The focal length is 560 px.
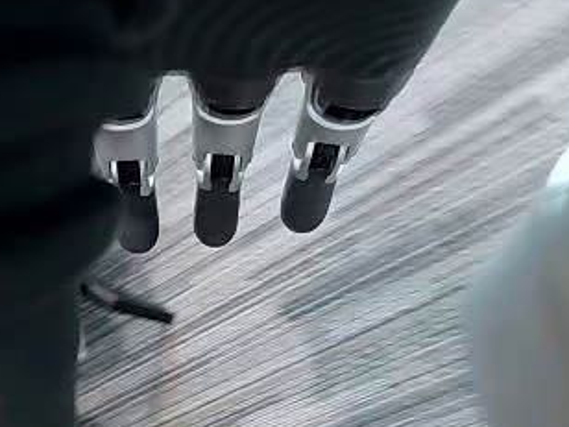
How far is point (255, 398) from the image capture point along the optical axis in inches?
24.69

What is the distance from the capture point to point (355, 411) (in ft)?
1.919

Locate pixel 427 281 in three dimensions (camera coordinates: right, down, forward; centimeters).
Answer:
(14.2, 7.1, 59.0)

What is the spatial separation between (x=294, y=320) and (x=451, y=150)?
0.240 metres

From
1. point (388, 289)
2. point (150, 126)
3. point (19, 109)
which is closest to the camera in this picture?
point (19, 109)

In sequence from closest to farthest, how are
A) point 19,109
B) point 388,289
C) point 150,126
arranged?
point 19,109, point 150,126, point 388,289

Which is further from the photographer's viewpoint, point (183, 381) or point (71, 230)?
point (183, 381)

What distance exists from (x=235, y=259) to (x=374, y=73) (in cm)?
59.9

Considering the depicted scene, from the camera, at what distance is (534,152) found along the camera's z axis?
0.584 meters

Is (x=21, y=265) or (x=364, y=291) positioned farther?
(x=364, y=291)

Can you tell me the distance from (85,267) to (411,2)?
0.049 meters

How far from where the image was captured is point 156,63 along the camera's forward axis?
0.066m

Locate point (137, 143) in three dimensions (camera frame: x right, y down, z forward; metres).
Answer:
(-0.034, -0.016, 0.128)

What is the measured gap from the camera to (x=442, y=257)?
23.29 inches

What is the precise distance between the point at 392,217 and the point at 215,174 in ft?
1.608

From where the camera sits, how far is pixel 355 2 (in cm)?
6.8

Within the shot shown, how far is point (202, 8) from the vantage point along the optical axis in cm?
6.3

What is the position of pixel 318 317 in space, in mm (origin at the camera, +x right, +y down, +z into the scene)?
(37, 115, 621)

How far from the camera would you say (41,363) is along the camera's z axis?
57 millimetres

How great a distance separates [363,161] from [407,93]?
0.084 metres

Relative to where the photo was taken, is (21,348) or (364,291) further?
(364,291)

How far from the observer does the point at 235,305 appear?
66.1 cm
